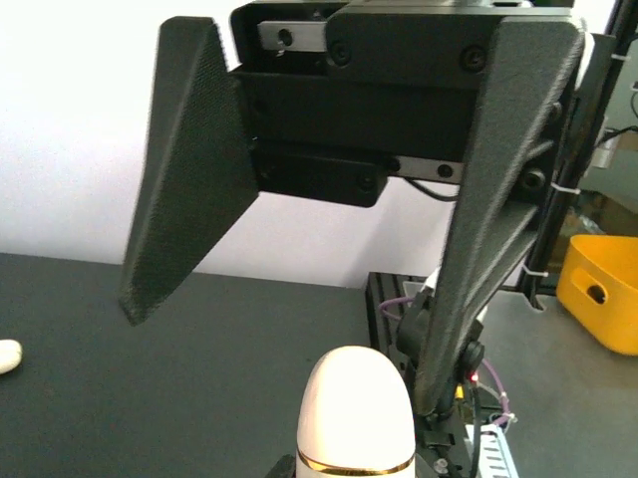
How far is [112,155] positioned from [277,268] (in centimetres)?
32.7

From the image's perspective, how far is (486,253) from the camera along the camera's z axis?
0.357 feet

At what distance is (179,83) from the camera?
0.431 feet

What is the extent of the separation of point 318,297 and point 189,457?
0.327m

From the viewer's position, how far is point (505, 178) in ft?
0.304

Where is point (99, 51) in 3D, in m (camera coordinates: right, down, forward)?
(-0.318, -0.273, 0.653)

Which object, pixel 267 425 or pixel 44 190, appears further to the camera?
pixel 44 190

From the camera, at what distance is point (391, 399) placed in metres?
0.084

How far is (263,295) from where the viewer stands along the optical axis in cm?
69.8

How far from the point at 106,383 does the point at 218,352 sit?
5.12 inches

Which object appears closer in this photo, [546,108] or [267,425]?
[546,108]

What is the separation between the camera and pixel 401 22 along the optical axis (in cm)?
11.8

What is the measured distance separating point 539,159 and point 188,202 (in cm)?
10.6

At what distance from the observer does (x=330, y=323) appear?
2.131 feet

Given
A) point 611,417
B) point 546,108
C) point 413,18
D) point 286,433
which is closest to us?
point 546,108

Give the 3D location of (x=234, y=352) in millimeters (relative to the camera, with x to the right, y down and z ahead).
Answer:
(-109, 148, 574)

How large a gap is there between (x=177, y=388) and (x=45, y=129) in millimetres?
474

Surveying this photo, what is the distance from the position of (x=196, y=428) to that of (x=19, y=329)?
0.290 m

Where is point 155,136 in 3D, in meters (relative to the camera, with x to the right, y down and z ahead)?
(-0.048, -0.030, 0.132)

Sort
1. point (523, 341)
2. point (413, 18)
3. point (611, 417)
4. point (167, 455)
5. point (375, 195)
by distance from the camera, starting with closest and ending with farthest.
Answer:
point (413, 18), point (375, 195), point (167, 455), point (611, 417), point (523, 341)

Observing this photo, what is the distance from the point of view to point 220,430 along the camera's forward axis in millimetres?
462

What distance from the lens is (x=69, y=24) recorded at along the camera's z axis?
64.0cm

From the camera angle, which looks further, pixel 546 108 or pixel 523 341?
pixel 523 341
